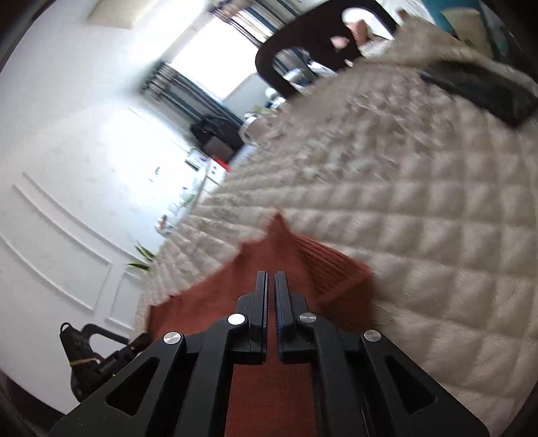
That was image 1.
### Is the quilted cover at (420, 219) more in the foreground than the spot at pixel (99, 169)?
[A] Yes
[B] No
A

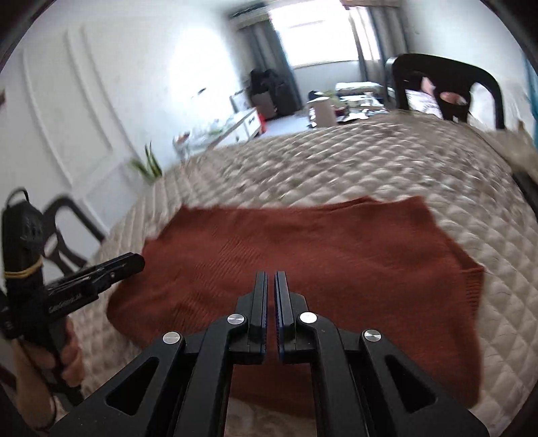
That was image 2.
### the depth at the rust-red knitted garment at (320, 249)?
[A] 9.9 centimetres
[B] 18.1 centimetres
B

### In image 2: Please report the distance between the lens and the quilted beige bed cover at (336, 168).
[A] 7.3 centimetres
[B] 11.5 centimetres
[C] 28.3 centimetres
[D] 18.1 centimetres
C

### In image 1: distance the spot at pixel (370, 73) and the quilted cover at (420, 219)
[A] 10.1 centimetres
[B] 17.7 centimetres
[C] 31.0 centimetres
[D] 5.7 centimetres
C

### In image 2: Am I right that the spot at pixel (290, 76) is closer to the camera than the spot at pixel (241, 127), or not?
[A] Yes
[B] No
B

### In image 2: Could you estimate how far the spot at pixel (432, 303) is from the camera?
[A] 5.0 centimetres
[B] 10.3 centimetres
B

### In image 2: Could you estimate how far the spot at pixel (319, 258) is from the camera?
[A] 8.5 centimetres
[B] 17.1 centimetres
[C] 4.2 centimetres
B

